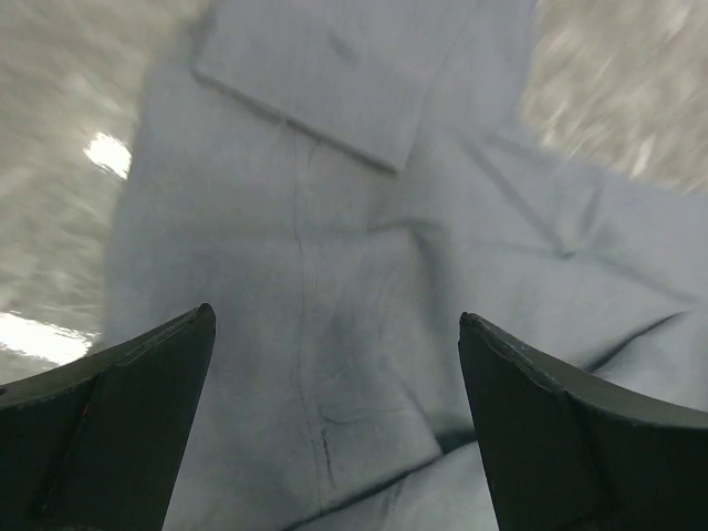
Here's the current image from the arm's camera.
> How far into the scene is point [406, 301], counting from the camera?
Around 10.2in
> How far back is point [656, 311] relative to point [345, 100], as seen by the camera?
Around 4.2in
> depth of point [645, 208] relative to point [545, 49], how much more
Around 1.8in
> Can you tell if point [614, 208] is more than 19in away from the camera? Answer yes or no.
No
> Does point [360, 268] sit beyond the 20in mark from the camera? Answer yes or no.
No
